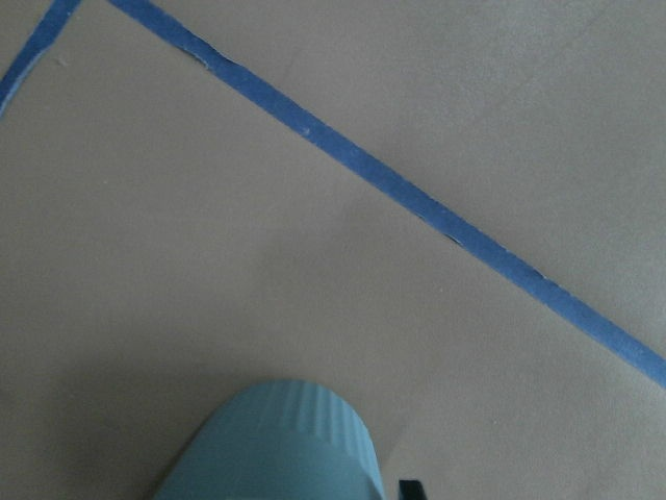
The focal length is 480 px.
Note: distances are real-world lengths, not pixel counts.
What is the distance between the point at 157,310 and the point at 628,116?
0.22m

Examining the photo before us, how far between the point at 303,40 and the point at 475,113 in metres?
0.08

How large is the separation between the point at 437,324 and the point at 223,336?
9.2 cm

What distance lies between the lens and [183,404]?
20.9 centimetres

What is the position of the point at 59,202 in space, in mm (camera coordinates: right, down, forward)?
(-116, -19, 204)

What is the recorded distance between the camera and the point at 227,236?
0.20 m

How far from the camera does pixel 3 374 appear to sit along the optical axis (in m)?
0.21

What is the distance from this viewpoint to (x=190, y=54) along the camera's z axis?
201 millimetres

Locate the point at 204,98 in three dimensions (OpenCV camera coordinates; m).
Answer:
(-0.054, -0.063, 0.202)

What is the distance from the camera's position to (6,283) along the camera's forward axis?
0.676ft

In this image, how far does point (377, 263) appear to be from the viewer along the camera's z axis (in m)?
0.20

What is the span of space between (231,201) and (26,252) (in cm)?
9.1

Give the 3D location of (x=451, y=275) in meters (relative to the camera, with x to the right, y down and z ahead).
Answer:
(0.050, 0.012, 0.205)

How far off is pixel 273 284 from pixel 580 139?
0.471ft

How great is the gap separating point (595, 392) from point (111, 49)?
0.827 feet

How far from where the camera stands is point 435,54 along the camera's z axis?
20.1 cm

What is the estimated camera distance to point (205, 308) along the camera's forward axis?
0.21 metres

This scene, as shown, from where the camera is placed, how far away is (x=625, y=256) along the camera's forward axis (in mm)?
205
